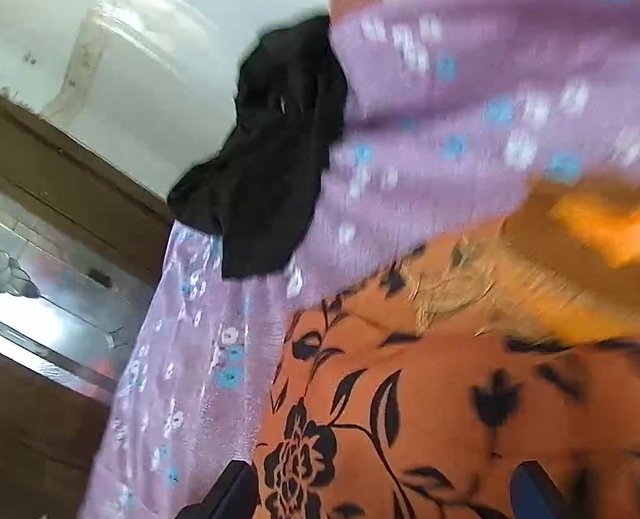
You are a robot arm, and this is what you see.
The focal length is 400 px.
Input: What is the true 3D distance from the spot at pixel x=526, y=430 to the spot at pixel x=171, y=394, in millimetres? No need to be exact.
Output: 378 millimetres
Input: The spot at pixel x=418, y=160 further away than the spot at pixel x=93, y=159?
Output: Nope
Input: What's the camera's distance to the spot at pixel x=171, y=394, in millimetres? No need to be exact.
Output: 395 millimetres
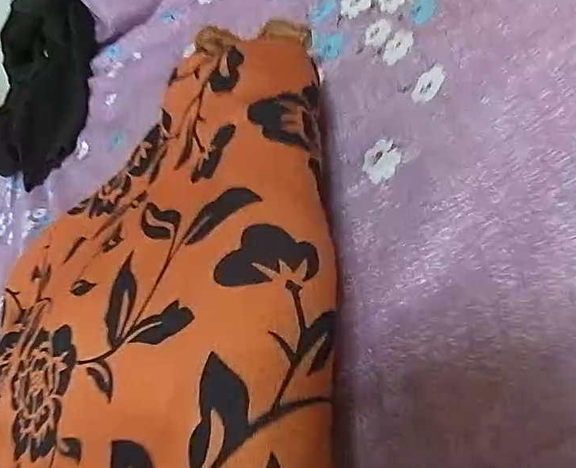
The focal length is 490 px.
Input: What is the true 3D distance from the spot at pixel x=299, y=307 to the spot at pixel x=549, y=41, in millimetres? No need to be exact.
Output: 157 millimetres
Input: The spot at pixel x=1, y=370 further away than the spot at pixel x=299, y=307?
Output: Yep
Input: What's the camera's distance to the spot at pixel x=250, y=453, in millimetres? No need to be exact.
Output: 117 millimetres
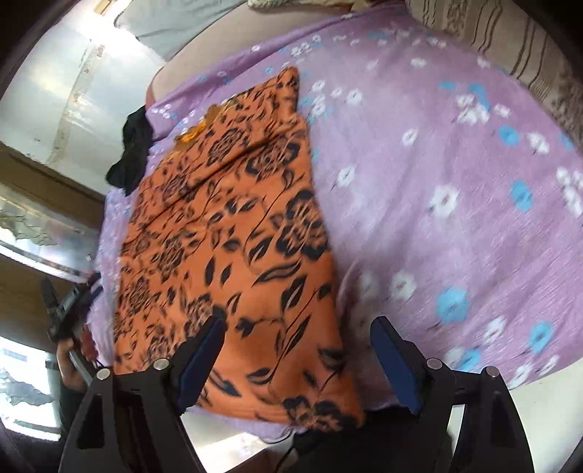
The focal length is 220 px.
Input: What is the true 3D distance from the spot at pixel x=288, y=270 to the spot at pixel x=164, y=210, in millimetres? No need to be exact.
Output: 311 millimetres
Input: The spot at pixel x=235, y=357 further away than the spot at pixel x=220, y=122?
Output: Nope
Input: What's the camera's distance to the spot at pixel x=164, y=210, in millimetres? No need to be exact.
Output: 356 millimetres
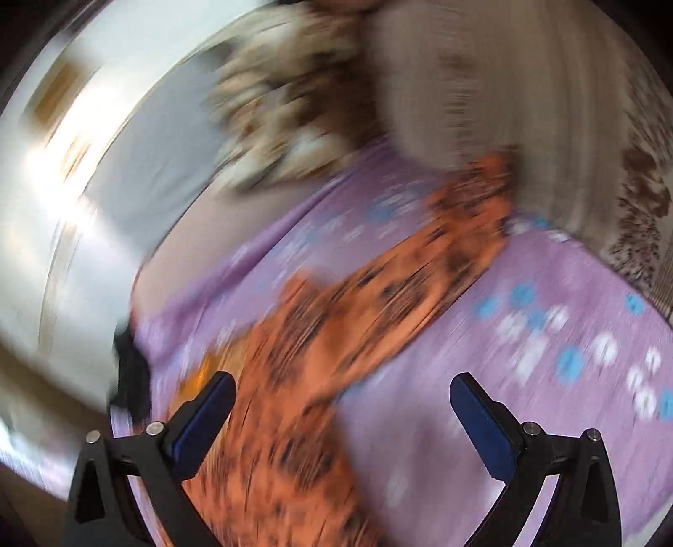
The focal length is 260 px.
Input: What is the true 3D distance from the spot at pixel x=381, y=357 to the spot at pixel x=170, y=398, in millimetres? No need to be exact.
Output: 495 millimetres
Input: The spot at pixel x=436, y=155 further away than the spot at pixel x=375, y=345?
Output: Yep
Input: What's the camera's distance to the spot at pixel x=170, y=398, in millimetres? No need to be exact.
Output: 444 millimetres
